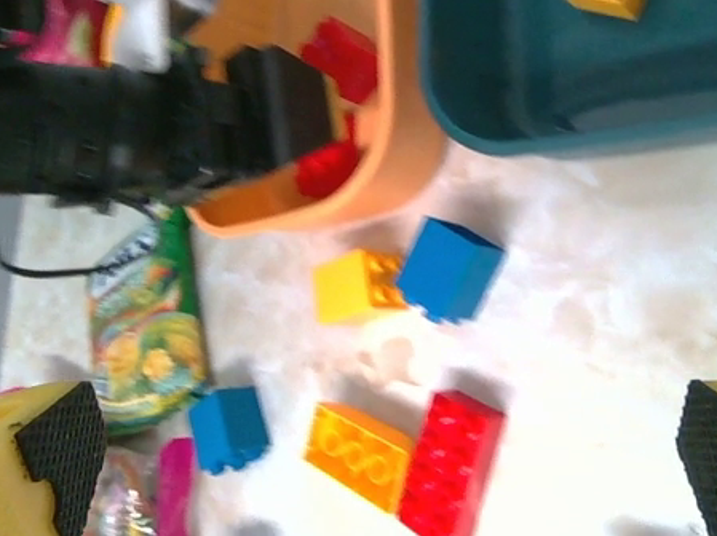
Prompt: Gripper fingertips to the small blue brick seen at x=451, y=264, straight line: more than 100 millimeters?
A: No
B: Yes
Response: B

Prompt: In the photo, do the fingertips sit to the right or to the left of the red lego seen at x=455, y=452?
A: right
B: left
Response: B

